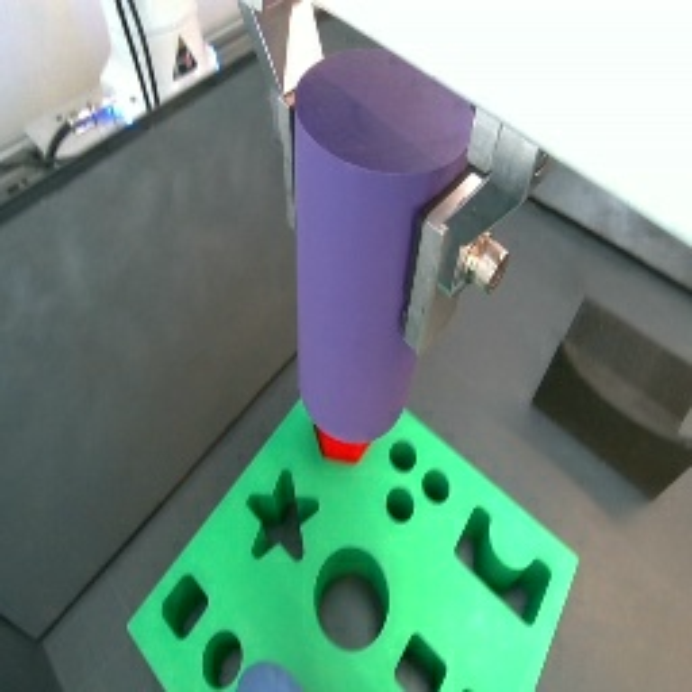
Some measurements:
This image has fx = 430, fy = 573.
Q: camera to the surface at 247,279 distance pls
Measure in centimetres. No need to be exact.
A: It's roughly 42 centimetres from the lens.
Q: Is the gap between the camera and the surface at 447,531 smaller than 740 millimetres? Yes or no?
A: Yes
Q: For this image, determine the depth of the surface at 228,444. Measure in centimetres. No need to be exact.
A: Close to 41 centimetres.
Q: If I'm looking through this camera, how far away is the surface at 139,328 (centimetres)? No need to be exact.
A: Roughly 36 centimetres.
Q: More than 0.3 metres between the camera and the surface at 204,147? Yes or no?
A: Yes
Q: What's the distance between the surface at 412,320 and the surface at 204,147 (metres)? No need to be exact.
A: The distance is about 0.31 metres.
